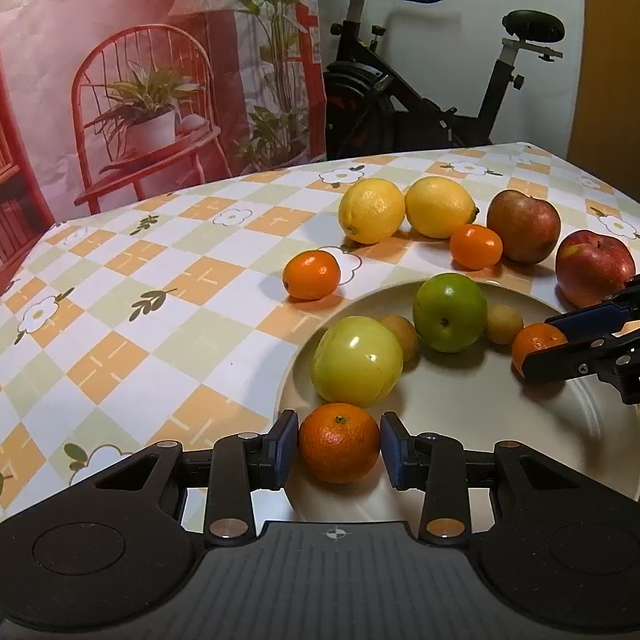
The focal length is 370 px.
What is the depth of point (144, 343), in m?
0.25
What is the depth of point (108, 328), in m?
0.27
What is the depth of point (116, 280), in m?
0.31
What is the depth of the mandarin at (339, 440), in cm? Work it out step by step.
Real size ≈ 3.4 cm
Endpoints: (339, 403), (339, 483)
Apparent size = 483 - 403 = 80 px
Depth = focal length * real size / apparent size = 370 * 3.4 / 80 = 15.7 cm
